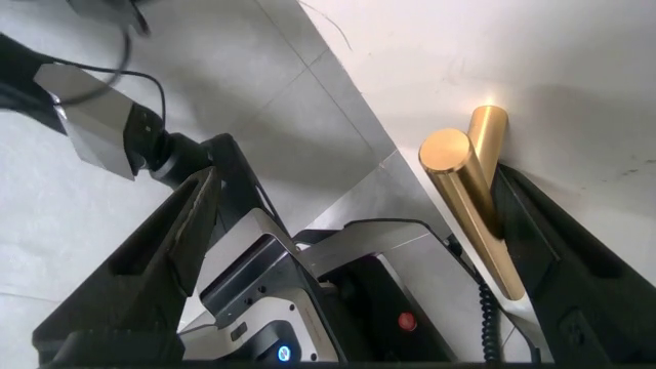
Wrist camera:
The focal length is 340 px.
Of the surface at 217,285 and the surface at 369,213, the one in front from the camera's view is the surface at 217,285.
The distance from the camera to the surface at 354,206 exceeds that to the surface at 435,237 by 7 in.
The estimated depth of the surface at 433,288 from the camera is 30 in.
Of the two, the surface at 385,186 and the surface at 460,293, the one nearest the camera is the surface at 460,293.
A string stretched from the surface at 460,293 to the surface at 217,285 would measure 20 in.
